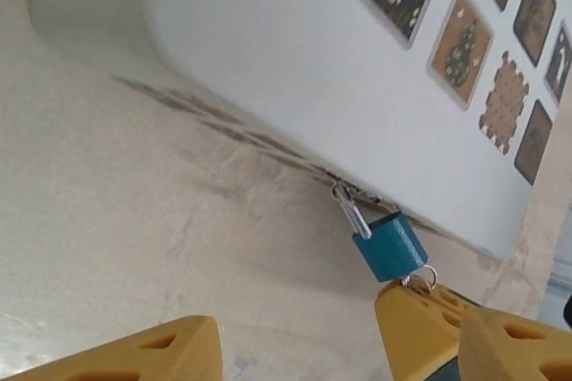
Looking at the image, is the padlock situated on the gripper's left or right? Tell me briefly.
Relative to the end effector, the padlock falls on the right.

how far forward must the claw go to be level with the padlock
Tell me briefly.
The approach-axis offset between the TCP and the padlock is 106 millimeters.

